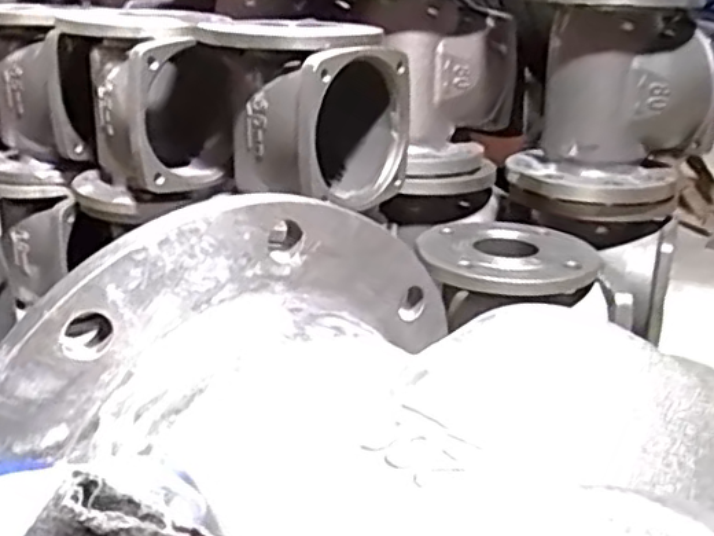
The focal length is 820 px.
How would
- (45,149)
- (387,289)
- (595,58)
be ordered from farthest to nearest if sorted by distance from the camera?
(45,149)
(595,58)
(387,289)

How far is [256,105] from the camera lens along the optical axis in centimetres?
78.3

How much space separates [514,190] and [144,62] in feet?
1.340

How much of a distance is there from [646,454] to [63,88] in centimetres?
81.8

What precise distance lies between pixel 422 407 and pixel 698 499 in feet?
0.365

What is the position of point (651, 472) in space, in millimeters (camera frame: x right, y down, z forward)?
(112, 77, 304)

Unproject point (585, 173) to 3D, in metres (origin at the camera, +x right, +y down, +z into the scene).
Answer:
(0.243, -0.100, 0.859)

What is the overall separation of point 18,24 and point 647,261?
0.757 m

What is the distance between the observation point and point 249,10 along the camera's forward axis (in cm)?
97.2

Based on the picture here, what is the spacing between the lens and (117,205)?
0.899 meters

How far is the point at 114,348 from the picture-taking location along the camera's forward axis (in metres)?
0.396

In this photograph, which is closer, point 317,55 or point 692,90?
point 317,55

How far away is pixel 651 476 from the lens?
0.992 ft

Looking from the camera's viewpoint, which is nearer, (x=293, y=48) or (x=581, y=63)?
(x=293, y=48)

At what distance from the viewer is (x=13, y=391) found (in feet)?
1.215

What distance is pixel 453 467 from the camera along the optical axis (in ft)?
0.987

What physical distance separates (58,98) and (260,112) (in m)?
0.306

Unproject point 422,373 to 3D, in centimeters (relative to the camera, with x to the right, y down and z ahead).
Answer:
(3.0, 4.8, 37.0)

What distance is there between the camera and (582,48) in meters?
0.866

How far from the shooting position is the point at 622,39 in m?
0.830

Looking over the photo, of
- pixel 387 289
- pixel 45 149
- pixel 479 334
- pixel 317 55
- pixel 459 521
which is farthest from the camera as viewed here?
pixel 45 149

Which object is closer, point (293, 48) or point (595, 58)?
point (293, 48)

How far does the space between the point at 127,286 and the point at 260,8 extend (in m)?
0.657
